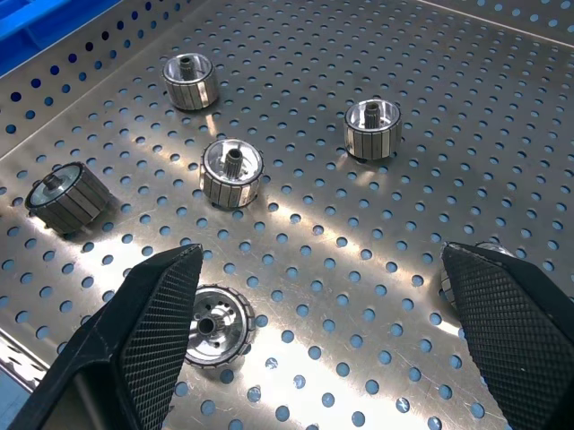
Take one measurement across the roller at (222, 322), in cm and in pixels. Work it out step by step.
Physical size ≈ 3.5 cm
Edges: (216, 366), (228, 289)
Size in the image = √((228 − 216)² + (366 − 289)²) = 78 px
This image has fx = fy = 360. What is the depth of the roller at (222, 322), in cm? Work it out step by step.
Depth = focal length × physical size ÷ size in the image = 360 × 3.5 ÷ 78 = 16.2 cm
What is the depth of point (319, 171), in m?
0.24
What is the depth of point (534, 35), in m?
0.32
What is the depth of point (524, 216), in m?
0.23
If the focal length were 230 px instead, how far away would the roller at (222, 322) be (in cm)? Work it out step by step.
Depth = focal length × physical size ÷ size in the image = 230 × 3.5 ÷ 78 = 10.3 cm
